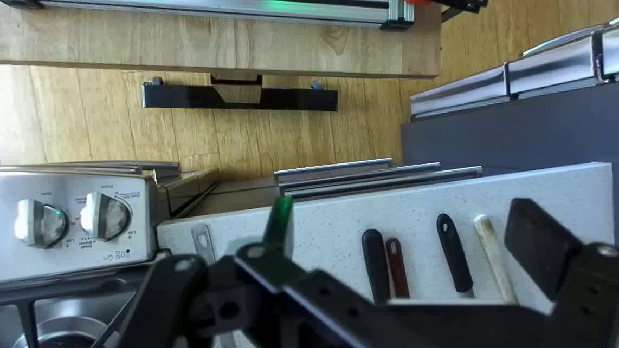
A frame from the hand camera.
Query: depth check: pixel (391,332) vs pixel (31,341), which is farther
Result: Pixel (31,341).
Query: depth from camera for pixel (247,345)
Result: 55.2 cm.
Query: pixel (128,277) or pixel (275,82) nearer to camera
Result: Pixel (128,277).
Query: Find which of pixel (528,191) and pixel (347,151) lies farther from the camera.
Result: Pixel (347,151).
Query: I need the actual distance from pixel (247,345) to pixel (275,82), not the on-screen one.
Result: 99.2 cm.
